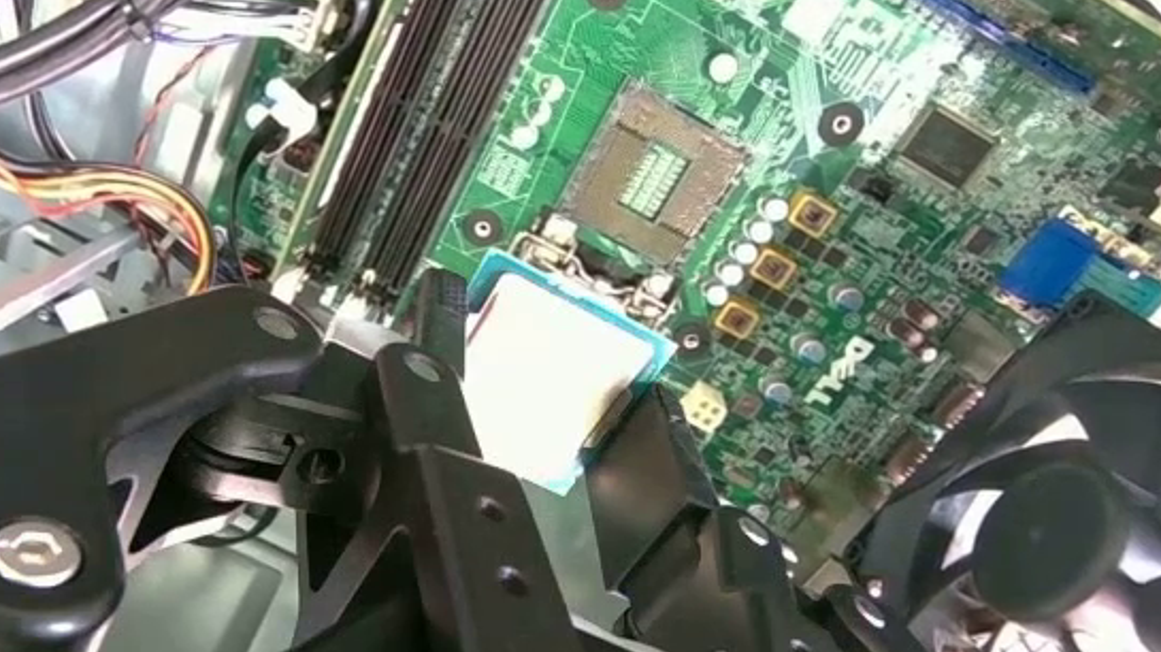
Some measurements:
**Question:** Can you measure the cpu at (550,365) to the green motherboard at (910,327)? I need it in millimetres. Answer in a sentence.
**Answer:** The Euclidean distance from the cpu at (550,365) to the green motherboard at (910,327) measures 160 mm.

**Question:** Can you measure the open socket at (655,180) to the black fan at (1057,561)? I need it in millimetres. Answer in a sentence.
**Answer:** The Euclidean distance from the open socket at (655,180) to the black fan at (1057,561) measures 142 mm.

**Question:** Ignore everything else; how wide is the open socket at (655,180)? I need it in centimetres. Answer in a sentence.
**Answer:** Measured across, the open socket at (655,180) comes to 4.1 cm.

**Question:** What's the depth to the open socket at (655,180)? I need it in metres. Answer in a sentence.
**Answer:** The distance between the lens and the open socket at (655,180) is 0.246 m.

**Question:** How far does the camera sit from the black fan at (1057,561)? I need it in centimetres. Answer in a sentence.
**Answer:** From the lens, the black fan at (1057,561) is about 17.1 cm away.

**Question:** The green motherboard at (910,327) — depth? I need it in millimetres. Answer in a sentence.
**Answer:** Seen from the camera, the green motherboard at (910,327) lies at a depth of 258 mm.

